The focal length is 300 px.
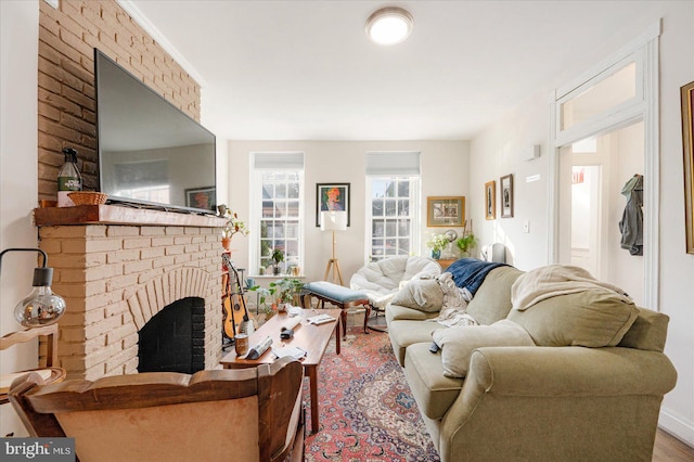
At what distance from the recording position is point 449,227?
4.72 meters

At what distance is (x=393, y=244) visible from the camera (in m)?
4.90

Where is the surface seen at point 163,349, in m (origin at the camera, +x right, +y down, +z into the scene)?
(-1.46, 0.94, 2.37)

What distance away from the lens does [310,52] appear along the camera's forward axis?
2.36 m

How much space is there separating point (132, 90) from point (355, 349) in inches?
107

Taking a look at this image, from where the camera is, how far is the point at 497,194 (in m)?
3.86

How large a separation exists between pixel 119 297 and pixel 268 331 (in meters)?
1.13

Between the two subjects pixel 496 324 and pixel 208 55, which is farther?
pixel 208 55

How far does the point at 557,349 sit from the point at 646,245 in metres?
1.22

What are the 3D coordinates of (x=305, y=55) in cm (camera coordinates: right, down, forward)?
(-34, -141, 240)

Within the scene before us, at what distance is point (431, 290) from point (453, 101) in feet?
6.85

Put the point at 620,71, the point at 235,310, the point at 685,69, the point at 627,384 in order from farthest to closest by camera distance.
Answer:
the point at 235,310 > the point at 620,71 > the point at 685,69 > the point at 627,384

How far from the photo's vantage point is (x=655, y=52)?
1.88m

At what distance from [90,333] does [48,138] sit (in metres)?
0.92

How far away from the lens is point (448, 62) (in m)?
2.50

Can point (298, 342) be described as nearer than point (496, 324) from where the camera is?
No

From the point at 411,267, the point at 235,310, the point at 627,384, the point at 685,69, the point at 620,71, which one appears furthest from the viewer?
the point at 411,267

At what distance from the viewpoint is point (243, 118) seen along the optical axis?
378 cm

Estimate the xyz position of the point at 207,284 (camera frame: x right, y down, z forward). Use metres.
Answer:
(-1.18, 0.46, 2.53)

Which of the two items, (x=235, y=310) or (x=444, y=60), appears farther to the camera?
(x=235, y=310)

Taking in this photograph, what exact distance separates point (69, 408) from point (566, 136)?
11.4ft

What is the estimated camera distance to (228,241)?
11.7ft

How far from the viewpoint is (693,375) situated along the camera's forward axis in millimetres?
1677
